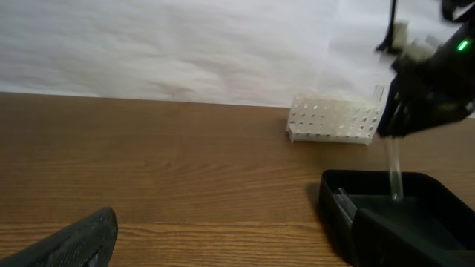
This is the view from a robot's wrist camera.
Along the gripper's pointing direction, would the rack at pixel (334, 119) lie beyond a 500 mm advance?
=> No.
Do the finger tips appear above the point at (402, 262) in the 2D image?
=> Yes.
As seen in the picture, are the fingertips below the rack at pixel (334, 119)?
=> Yes.
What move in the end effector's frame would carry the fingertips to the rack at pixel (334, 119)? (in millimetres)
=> 195 mm right, 114 mm down, 384 mm forward.
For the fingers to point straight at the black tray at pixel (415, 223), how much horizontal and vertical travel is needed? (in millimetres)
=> 251 mm right, 186 mm down.
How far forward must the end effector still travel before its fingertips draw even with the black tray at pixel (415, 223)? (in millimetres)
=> 180 mm.
